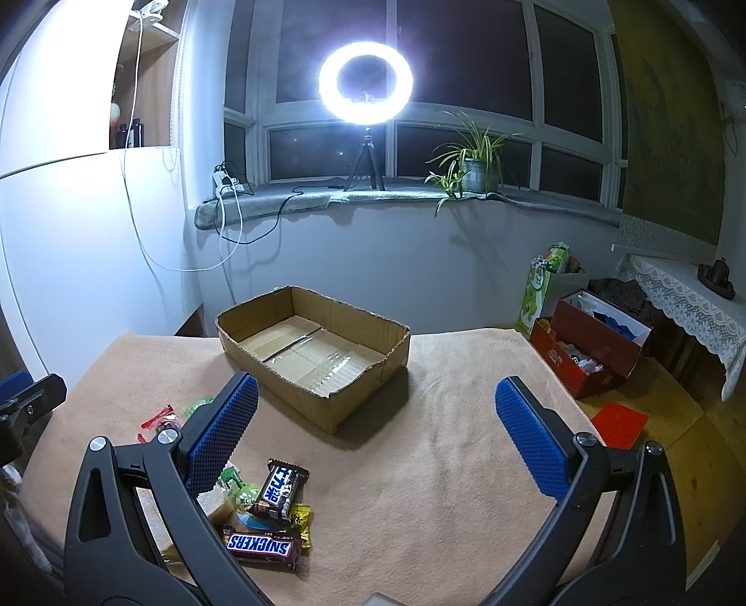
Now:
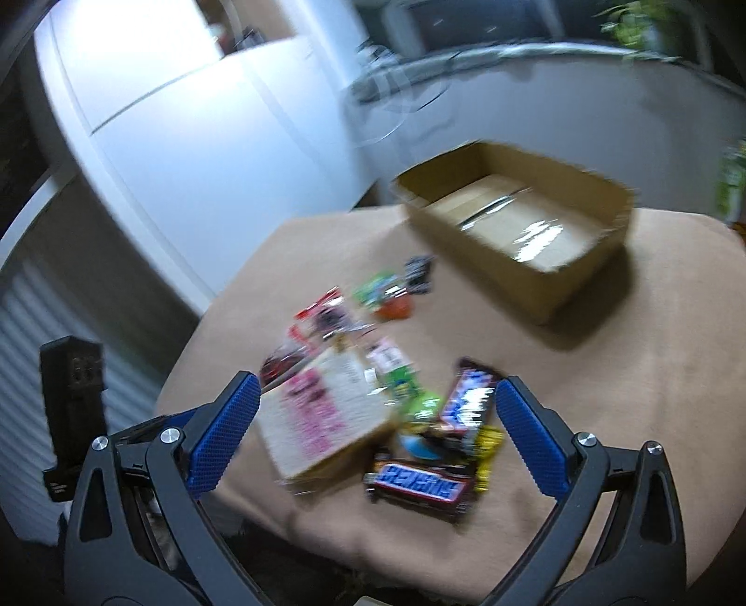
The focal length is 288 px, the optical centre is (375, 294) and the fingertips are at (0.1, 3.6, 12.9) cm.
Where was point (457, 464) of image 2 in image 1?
[281, 530]
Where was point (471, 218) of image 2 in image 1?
[276, 354]
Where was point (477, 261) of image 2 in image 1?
[277, 391]
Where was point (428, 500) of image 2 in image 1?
[270, 556]
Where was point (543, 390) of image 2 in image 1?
[336, 480]
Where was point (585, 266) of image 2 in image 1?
[360, 390]
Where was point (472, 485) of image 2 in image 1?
[299, 544]
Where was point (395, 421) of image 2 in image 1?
[231, 504]
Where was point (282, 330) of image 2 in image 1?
[130, 436]
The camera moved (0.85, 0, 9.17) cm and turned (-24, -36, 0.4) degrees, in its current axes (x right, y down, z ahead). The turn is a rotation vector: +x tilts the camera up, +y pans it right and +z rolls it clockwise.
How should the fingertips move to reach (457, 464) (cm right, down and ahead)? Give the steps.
In image 1: (281, 530)
Lens distortion: too large to triangulate
Depth by eye: about 15.2 cm
Right of the camera: about 5.1 cm
Down from the camera: about 10.7 cm
Offset = (right, down, depth) - fingertips = (5.1, 10.7, 15.2) - (0.1, 3.6, 12.9) = (5.0, 7.1, 2.3) cm
Would the fingertips close on that exact spot? no
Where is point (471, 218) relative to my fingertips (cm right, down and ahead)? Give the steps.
In image 1: (276, 354)
Lens distortion: small
With the camera's turn undone = (276, 354) rotated by (24, 36, -0.4) degrees = (466, 227)
Parallax in y = 227 - 218 = 9 px, too small to triangulate
Depth by eye: about 33.2 cm
Right of the camera: about 11.9 cm
Down from the camera: about -9.3 cm
Offset = (right, down, depth) - fingertips = (11.9, -9.3, 33.2) - (0.1, 3.6, 12.9) = (11.8, -12.9, 20.3) cm
Would the fingertips close on that exact spot? no
